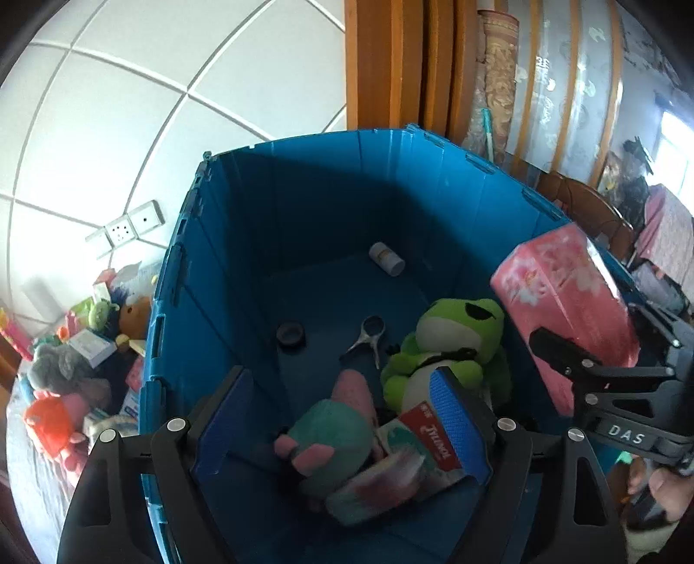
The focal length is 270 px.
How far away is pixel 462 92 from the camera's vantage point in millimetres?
665

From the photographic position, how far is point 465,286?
16.26 inches

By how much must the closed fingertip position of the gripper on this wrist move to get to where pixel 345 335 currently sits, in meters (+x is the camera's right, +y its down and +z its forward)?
(0.005, 0.036, 0.349)

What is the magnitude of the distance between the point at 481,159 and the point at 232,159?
0.406 meters

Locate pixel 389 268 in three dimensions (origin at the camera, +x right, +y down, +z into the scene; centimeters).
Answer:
(9.9, -5.8, 56.2)

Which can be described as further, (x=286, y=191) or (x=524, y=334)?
(x=286, y=191)

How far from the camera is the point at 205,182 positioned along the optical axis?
0.947 ft

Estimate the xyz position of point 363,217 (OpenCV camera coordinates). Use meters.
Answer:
(0.044, -0.172, 0.568)

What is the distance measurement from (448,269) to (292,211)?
31.6cm

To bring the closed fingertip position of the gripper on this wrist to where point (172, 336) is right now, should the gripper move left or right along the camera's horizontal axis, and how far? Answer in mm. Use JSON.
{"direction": "left", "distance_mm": 98}

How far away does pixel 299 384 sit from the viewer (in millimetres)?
416

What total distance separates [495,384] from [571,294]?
0.272 m

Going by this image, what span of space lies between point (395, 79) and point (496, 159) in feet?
2.160

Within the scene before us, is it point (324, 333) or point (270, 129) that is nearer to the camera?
point (324, 333)

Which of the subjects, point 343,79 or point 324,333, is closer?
point 324,333

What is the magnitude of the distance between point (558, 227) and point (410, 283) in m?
0.356

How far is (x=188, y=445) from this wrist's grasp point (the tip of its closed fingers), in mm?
84

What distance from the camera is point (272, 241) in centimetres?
53.7

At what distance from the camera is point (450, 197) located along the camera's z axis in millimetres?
394

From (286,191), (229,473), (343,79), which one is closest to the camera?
(229,473)

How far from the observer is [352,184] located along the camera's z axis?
0.510 m

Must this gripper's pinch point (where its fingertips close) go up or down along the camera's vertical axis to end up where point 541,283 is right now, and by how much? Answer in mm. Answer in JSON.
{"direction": "up", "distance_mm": 42}

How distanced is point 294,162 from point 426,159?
0.241 meters

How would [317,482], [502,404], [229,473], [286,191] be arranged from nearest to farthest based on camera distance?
[229,473] → [317,482] → [502,404] → [286,191]

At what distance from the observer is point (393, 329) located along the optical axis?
1.595ft

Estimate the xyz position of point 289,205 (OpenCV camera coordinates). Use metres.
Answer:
(-0.105, -0.178, 0.499)

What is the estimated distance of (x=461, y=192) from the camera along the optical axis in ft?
1.203
